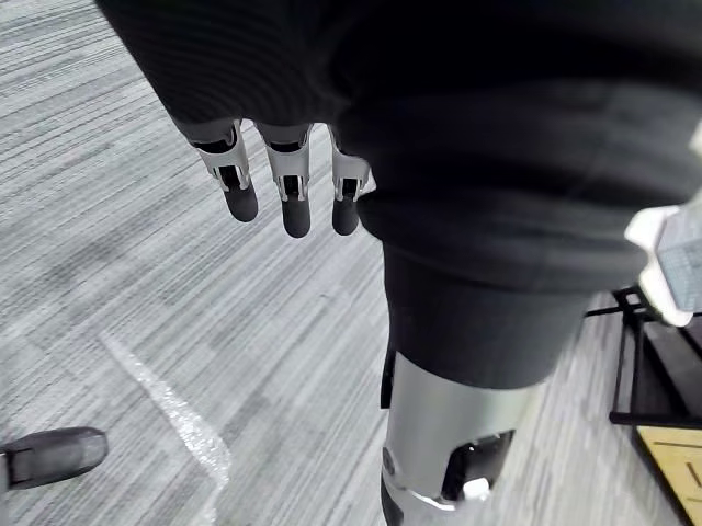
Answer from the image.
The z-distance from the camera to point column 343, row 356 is 0.731 meters.
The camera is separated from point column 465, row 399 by 0.066 meters.
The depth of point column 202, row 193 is 0.637 meters.
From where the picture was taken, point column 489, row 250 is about 0.050 meters away.
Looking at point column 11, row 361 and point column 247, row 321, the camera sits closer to point column 11, row 361.
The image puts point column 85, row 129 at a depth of 0.562 meters.
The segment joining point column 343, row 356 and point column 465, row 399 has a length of 0.686 meters.
